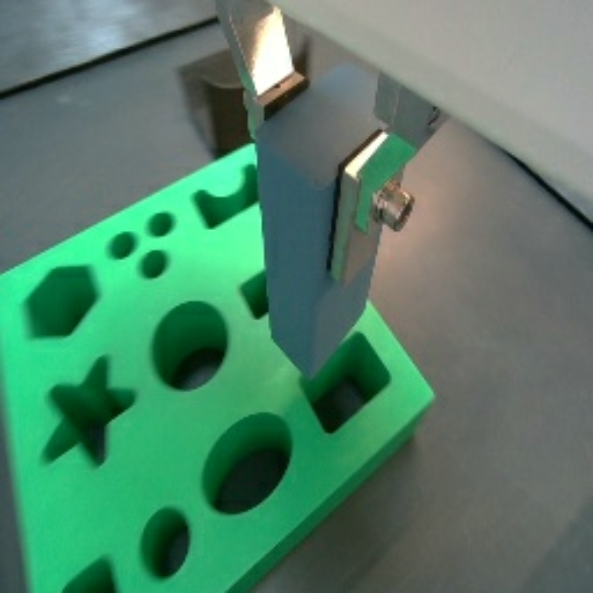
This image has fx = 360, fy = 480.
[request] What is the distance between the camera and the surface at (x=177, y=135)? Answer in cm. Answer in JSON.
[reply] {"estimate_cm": 43.0}
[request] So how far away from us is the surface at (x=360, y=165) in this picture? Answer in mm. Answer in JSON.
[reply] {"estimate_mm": 111}
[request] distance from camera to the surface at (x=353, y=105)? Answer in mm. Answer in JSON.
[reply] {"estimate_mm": 133}
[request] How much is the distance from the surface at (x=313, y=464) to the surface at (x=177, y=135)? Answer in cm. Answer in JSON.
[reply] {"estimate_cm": 34.3}
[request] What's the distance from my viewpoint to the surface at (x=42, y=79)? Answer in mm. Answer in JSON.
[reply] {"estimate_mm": 479}
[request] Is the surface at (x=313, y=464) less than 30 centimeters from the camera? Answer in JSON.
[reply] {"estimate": true}
